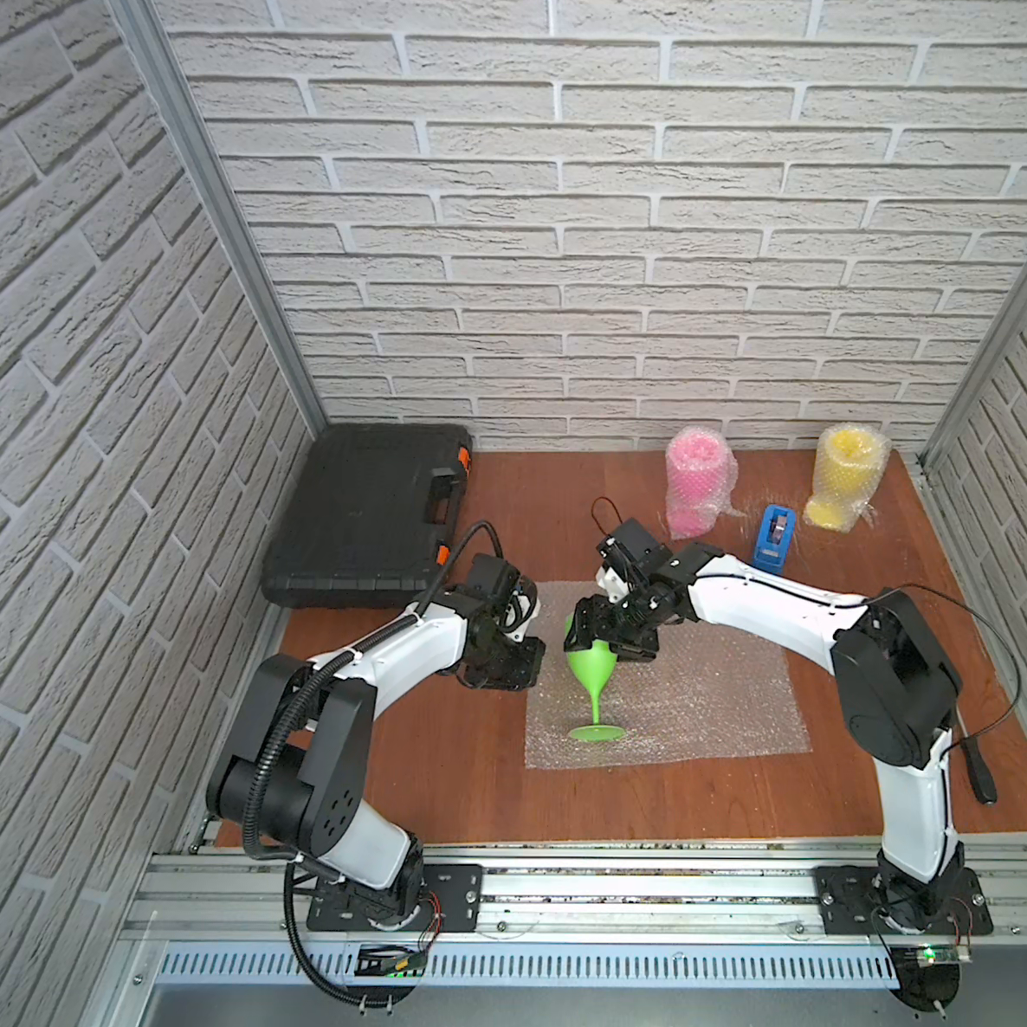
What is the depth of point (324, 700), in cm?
49.2
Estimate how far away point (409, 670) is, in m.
0.562
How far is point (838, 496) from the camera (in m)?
1.039
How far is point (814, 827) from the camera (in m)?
0.816
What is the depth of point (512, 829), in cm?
80.9
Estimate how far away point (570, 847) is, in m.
0.824
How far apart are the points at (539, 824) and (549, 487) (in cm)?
57.8
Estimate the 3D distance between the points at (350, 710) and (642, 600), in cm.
33.7
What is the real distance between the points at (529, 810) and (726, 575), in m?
0.435
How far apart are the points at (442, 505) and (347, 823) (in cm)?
68.6
